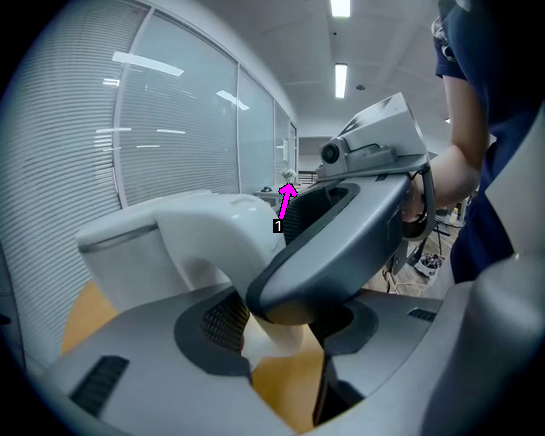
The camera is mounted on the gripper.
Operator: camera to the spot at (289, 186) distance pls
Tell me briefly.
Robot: About 1.61 m.
